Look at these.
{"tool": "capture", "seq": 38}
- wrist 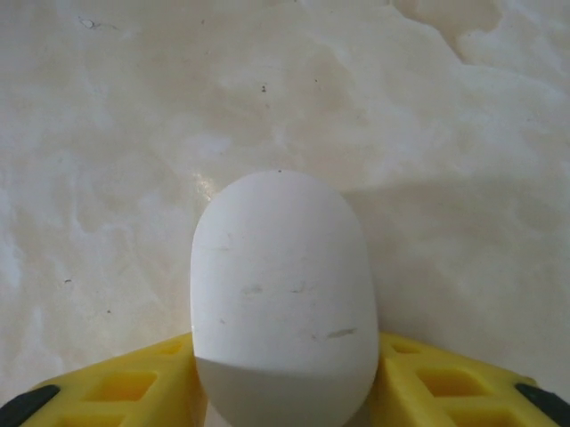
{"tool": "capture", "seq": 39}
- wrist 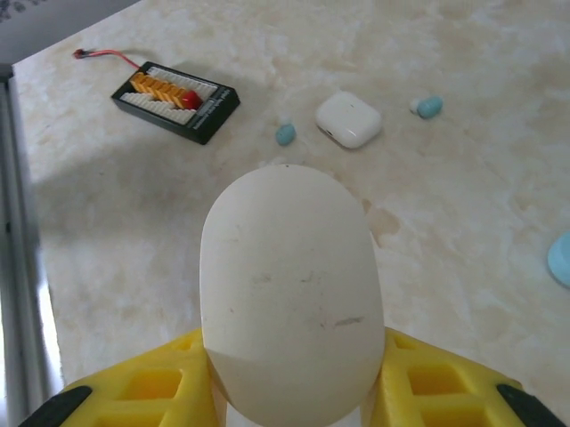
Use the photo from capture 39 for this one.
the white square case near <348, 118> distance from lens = 12.4 inches
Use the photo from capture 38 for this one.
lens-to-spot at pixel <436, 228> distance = 4.0 inches
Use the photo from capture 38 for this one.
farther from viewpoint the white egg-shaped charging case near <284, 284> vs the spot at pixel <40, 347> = the spot at pixel <40, 347>
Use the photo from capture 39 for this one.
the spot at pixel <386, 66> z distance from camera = 14.3 inches
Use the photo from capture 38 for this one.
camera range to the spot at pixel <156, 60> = 4.8 inches
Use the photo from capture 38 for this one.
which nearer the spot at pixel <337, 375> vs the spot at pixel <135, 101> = the spot at pixel <337, 375>
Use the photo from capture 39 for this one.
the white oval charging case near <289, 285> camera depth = 3.0 inches
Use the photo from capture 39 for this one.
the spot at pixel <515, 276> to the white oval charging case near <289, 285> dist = 9.1 inches
